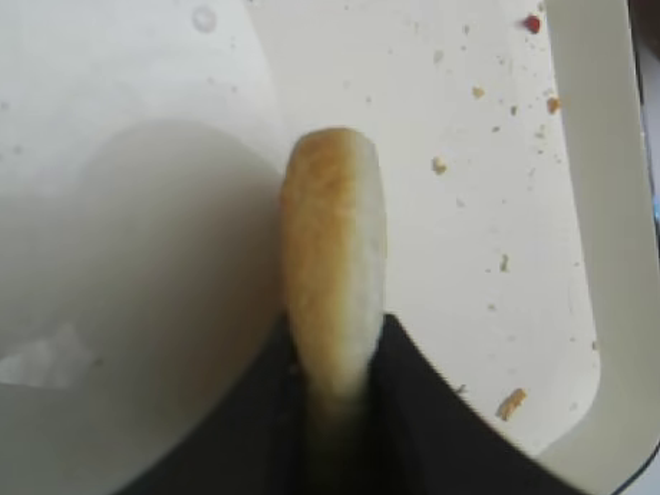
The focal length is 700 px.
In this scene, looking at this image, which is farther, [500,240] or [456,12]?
[500,240]

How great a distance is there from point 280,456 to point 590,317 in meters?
0.21

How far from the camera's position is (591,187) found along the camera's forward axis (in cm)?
23.9

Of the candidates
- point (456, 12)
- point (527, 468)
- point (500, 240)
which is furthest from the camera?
point (500, 240)

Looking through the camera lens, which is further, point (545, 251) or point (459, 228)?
point (545, 251)

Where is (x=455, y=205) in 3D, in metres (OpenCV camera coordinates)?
(0.038, -0.013, 0.214)

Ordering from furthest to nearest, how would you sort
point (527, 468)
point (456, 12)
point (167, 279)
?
1. point (456, 12)
2. point (167, 279)
3. point (527, 468)

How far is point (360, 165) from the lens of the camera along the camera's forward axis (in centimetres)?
11.1

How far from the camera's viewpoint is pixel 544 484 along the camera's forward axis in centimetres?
7.0

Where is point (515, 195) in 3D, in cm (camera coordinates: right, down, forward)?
(6.0, -1.7, 22.8)

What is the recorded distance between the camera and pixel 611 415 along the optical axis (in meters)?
0.26

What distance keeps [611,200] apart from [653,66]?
5.1 centimetres

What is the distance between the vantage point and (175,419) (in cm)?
17.6

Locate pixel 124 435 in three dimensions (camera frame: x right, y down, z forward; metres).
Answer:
(-0.048, 0.044, 0.169)

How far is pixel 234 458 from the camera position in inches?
2.97

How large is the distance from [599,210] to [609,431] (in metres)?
0.08

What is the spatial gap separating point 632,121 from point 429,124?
0.07m

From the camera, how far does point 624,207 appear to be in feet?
0.77

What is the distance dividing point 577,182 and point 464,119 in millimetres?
56

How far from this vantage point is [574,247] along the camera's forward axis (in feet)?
0.81

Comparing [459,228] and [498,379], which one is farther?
[498,379]

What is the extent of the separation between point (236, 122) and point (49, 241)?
51 mm

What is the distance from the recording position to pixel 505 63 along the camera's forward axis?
21.6 centimetres
